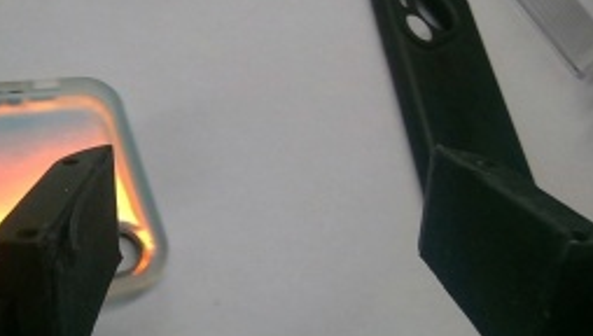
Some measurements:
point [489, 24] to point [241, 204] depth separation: 17.2 cm
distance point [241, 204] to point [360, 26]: 14.0 cm
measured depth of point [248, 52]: 23.0 cm
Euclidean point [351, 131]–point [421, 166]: 4.0 cm
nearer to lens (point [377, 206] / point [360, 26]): point [377, 206]
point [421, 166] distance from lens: 25.6 cm
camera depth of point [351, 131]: 24.4 cm
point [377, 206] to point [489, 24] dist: 19.8 cm
